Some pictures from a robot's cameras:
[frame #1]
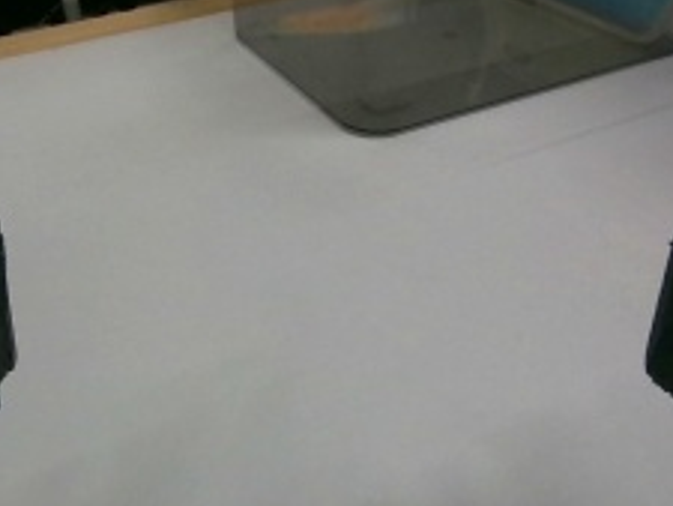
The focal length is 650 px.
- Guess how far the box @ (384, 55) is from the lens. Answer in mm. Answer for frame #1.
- 279 mm
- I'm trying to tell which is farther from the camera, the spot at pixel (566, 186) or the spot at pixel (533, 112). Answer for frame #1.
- The spot at pixel (533, 112)
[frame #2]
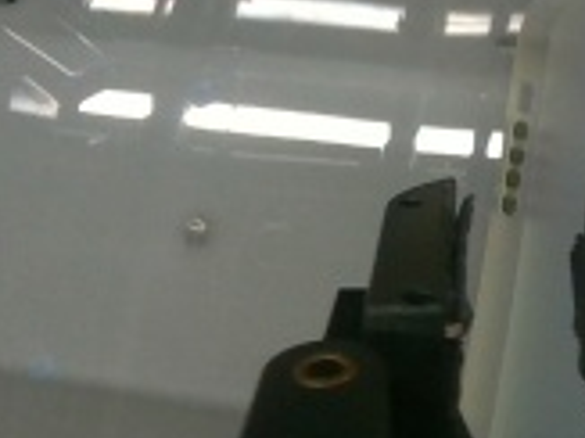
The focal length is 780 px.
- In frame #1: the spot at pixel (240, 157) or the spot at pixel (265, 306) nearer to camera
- The spot at pixel (265, 306)
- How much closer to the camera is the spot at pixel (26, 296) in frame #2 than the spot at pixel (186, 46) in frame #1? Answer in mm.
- 161 mm
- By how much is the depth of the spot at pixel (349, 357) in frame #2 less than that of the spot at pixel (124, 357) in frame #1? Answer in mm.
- 125 mm
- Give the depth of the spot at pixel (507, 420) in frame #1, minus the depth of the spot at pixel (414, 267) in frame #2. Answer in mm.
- 103 mm
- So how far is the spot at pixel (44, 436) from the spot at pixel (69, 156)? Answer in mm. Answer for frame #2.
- 75 mm
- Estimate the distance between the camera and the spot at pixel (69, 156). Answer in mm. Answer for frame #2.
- 232 mm
